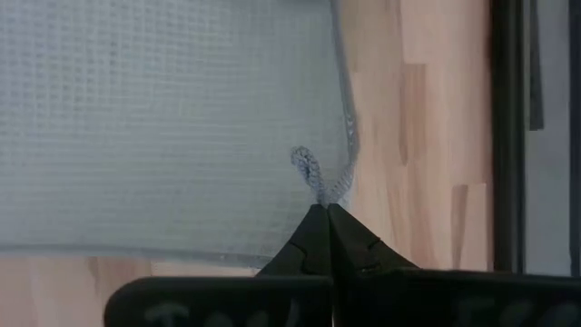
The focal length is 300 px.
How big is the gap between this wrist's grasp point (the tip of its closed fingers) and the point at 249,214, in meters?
0.133

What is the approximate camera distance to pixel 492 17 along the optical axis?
10.83 inches

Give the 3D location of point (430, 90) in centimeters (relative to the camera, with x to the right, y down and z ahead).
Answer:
(12.7, -6.9, 26.9)

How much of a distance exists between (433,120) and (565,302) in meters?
0.263

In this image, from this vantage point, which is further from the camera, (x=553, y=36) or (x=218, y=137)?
(x=553, y=36)

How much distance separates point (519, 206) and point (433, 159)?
0.336 ft

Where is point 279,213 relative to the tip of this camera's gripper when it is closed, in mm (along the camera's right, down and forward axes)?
(-21, 20, 127)

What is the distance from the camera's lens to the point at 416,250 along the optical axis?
0.917ft

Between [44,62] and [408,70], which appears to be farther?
[408,70]

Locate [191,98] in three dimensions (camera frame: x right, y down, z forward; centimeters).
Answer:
(-7.5, -5.0, 21.8)

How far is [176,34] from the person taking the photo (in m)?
0.213

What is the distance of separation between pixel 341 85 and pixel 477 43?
0.146m

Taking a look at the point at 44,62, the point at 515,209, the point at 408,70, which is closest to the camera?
the point at 44,62

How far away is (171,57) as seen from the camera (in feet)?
0.700

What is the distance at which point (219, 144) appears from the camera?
0.737 feet

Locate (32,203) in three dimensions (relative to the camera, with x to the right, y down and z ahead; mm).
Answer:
(-179, 27, 201)

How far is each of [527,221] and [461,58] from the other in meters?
0.173

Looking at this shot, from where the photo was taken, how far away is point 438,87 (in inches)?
10.67

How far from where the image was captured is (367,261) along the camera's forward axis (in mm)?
65

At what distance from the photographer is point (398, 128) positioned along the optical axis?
26.5cm

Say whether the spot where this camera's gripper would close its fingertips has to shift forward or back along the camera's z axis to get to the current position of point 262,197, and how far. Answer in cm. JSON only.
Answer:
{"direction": "forward", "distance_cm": 12.4}

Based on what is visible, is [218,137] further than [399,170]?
No

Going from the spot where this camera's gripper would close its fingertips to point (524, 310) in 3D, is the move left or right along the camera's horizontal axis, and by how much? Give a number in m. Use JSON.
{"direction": "right", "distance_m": 0.018}

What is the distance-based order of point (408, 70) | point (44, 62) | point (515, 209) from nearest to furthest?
point (44, 62)
point (408, 70)
point (515, 209)

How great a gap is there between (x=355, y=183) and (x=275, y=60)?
0.123m

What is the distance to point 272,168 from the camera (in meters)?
0.234

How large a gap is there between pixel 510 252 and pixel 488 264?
0.024 meters
